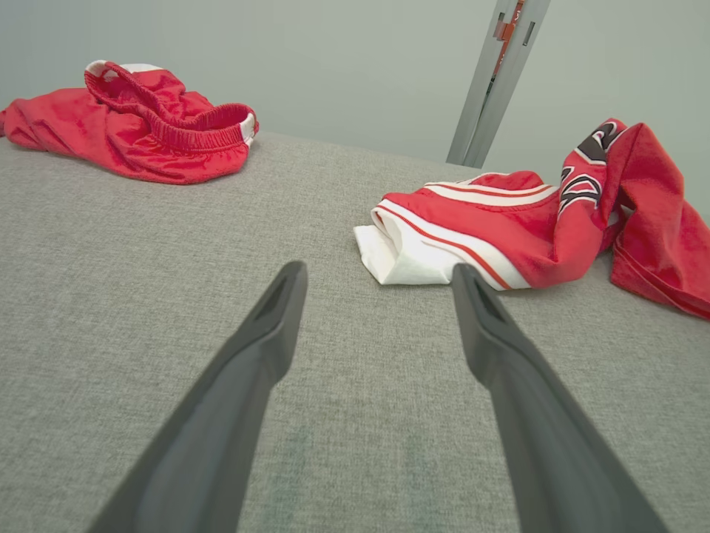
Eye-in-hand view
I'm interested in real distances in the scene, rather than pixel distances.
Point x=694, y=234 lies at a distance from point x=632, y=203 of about 48 mm.
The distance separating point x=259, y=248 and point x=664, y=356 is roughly 255 mm.
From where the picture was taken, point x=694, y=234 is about 237 mm away.
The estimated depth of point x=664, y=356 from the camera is 207 mm.
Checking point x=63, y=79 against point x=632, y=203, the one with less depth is point x=632, y=203.
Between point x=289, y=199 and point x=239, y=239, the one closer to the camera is point x=239, y=239.
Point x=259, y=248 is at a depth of 226 mm.
